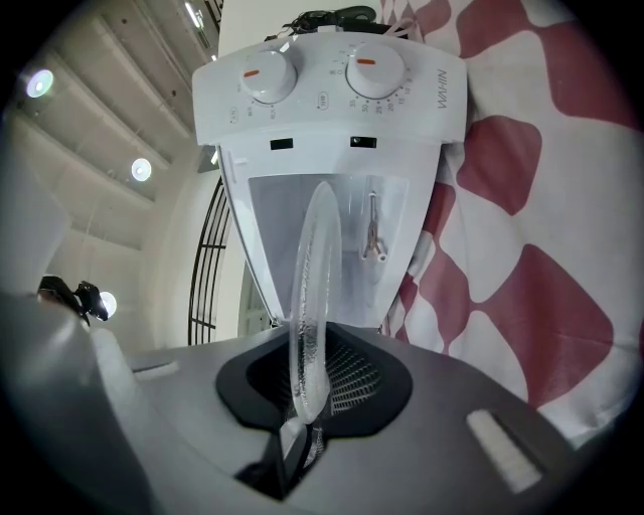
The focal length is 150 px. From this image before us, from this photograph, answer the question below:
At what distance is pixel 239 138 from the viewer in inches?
4.69

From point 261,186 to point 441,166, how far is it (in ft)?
0.710

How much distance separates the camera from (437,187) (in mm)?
151

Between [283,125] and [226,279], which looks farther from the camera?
[226,279]

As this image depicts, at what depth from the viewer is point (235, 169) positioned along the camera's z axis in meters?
0.141

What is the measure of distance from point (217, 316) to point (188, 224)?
6.861ft

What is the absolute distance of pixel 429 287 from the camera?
0.175 metres

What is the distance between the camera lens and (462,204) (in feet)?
0.391

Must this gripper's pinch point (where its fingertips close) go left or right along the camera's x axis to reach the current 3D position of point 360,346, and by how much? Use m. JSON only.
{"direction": "right", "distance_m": 0.028}

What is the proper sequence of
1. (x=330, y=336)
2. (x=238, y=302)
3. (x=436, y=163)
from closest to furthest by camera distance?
1. (x=330, y=336)
2. (x=436, y=163)
3. (x=238, y=302)

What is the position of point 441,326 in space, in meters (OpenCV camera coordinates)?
(0.135, 0.081, 0.141)

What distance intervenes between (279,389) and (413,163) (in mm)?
210

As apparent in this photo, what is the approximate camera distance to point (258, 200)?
0.173m

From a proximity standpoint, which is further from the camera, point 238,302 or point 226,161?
point 238,302

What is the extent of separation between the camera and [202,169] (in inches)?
117.06

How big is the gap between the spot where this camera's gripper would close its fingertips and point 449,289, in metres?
0.148

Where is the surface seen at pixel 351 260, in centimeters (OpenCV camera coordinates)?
(8.6, 1.3, 46.2)

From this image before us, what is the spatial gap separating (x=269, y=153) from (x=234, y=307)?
9.037 feet

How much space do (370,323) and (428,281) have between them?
17.0 cm

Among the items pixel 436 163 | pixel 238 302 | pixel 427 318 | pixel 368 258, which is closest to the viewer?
pixel 436 163

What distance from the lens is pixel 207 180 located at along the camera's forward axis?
2886mm

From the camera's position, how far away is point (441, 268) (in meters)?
0.153

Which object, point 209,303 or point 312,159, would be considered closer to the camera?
point 312,159

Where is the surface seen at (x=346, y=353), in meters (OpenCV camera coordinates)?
(0.014, 0.059, 0.083)

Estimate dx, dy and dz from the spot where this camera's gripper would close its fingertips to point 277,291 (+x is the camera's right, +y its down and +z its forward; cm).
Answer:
(-7.4, 1.0, 15.3)

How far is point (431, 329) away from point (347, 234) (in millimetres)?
363

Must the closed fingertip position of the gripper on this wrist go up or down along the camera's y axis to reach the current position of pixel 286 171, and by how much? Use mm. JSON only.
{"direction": "up", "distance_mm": 139}
